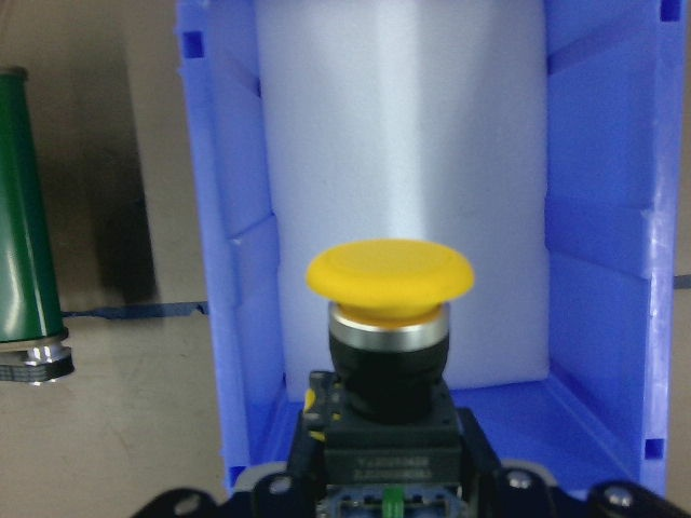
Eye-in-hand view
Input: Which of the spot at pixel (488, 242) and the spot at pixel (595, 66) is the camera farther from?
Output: spot at pixel (488, 242)
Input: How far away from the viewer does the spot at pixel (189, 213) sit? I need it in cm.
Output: 34.9
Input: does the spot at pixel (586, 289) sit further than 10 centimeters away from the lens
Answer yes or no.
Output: Yes
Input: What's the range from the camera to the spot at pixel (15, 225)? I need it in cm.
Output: 28.0
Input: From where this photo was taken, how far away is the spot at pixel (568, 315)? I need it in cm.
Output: 30.2
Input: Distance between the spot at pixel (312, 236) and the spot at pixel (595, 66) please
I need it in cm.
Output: 18.2
